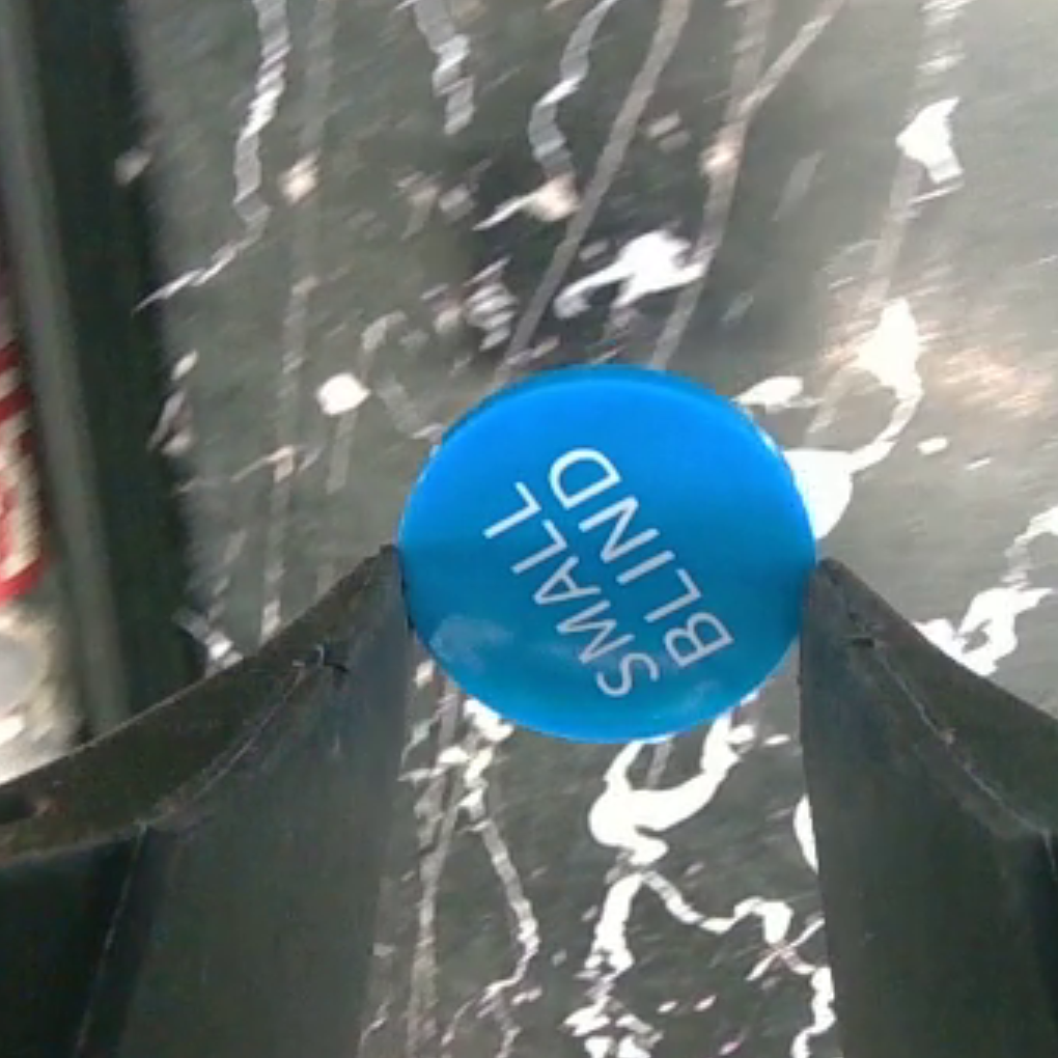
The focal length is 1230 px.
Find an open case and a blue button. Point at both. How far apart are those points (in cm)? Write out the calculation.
Open case: at (45, 266), depth ≈ 16.1 cm
Blue button: at (605, 546), depth ≈ 14.1 cm
Difference across the image ≈ 8.3 cm
Depth difference = 16.1 - 14.1 = 2.0 cm
Straight-line distance = √(difference across the image² + depth difference²) = √(8.3² + 2.0²) = 8.5 cm
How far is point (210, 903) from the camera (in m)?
0.070
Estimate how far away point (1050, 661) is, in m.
0.221
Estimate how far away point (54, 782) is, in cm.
8.1
